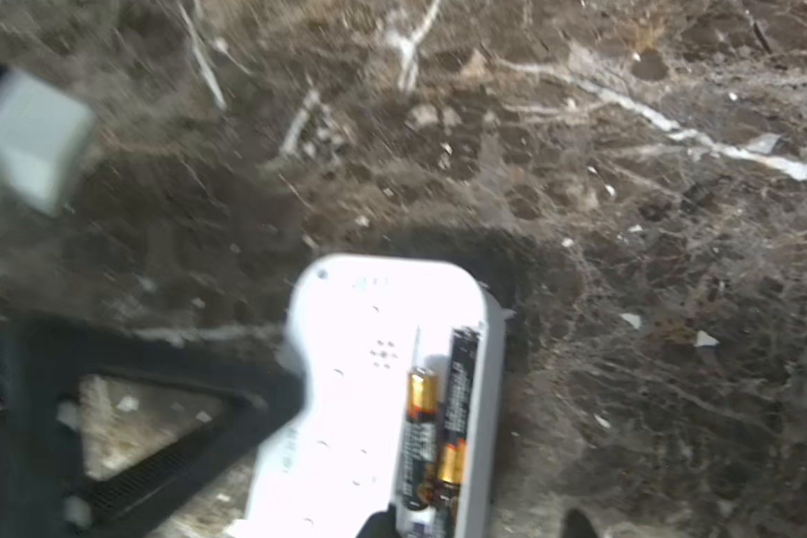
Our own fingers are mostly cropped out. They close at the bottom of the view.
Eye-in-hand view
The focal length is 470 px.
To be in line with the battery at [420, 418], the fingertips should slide 18mm left.
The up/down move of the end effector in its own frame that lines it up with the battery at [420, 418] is 26mm down.
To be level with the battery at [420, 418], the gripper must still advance 54mm.
